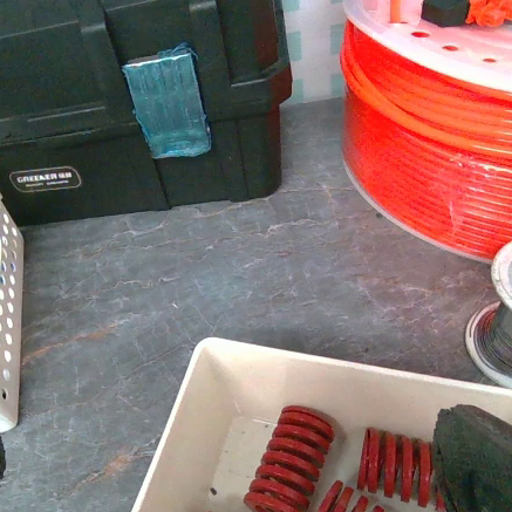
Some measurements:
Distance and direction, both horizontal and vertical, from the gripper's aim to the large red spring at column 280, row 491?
right: 34 mm, down: 106 mm

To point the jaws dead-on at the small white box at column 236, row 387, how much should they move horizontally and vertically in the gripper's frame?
right: 16 mm, down: 86 mm

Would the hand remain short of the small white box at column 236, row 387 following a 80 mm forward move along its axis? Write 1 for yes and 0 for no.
1

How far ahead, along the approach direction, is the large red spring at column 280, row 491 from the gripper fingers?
70 mm

